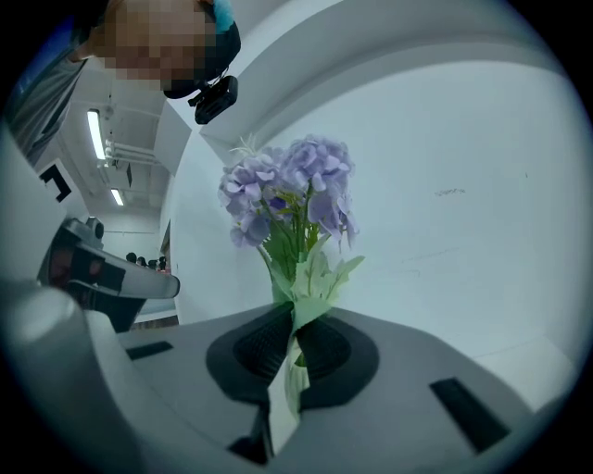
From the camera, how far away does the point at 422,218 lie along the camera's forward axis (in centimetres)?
16.6

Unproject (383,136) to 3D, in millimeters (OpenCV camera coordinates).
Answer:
(153, -176, 196)

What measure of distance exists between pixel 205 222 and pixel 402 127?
555mm

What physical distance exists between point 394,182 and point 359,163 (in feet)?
0.232

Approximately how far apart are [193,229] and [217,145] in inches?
13.69

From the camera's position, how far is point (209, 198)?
1.400 ft

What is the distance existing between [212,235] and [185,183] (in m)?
0.193

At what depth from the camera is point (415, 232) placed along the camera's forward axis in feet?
0.564

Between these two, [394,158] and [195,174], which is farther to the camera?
[195,174]

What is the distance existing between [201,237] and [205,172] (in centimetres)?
23.2

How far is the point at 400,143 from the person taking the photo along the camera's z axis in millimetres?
179

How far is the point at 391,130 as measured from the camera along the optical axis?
18.6 centimetres

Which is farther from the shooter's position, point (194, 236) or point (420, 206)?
point (194, 236)

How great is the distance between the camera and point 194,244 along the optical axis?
1.209ft

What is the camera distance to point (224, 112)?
34.8 cm

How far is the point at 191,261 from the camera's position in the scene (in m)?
0.354

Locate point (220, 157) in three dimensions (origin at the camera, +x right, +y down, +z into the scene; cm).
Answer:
(-29.9, -30.4, 47.0)

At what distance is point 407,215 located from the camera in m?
0.180

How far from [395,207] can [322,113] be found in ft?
0.897

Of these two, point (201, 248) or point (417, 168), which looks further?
point (201, 248)

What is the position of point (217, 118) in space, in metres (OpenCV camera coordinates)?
(-0.276, -0.405, 0.360)
